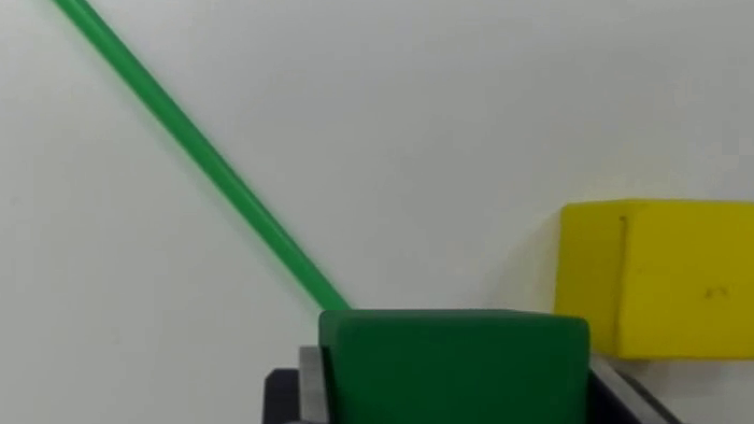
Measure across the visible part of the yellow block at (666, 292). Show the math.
Actual size ≈ 4.8 cm
Opposite edges: (664, 357), (669, 200)
Size in the image = √((669 - 664)² + (357 - 200)²) = 157 px
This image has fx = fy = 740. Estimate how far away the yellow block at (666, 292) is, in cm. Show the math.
Depth = focal length · actual size / size in the image = 740 · 4.8 / 157 = 22.6 cm
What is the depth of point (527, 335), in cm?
14.9
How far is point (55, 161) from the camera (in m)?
0.259
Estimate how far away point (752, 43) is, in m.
0.271
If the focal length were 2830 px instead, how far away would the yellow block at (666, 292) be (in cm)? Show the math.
Depth = focal length · actual size / size in the image = 2830 · 4.8 / 157 = 86.5 cm
